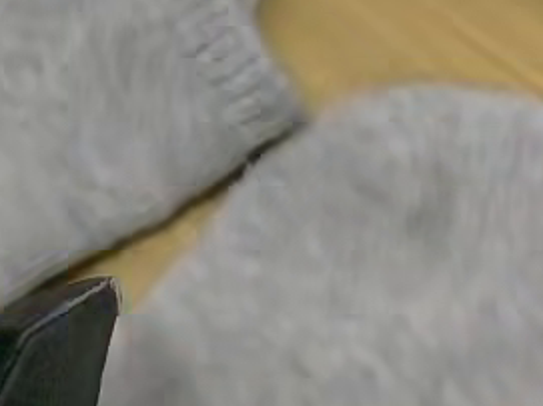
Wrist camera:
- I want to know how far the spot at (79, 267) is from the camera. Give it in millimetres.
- around 139mm
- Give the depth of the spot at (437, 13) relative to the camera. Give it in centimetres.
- around 17.3cm
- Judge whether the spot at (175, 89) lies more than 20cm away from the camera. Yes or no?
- no
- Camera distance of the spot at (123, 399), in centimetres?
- around 11.8cm
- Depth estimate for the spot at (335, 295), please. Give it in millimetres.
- around 127mm
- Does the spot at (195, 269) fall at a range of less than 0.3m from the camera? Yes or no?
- yes
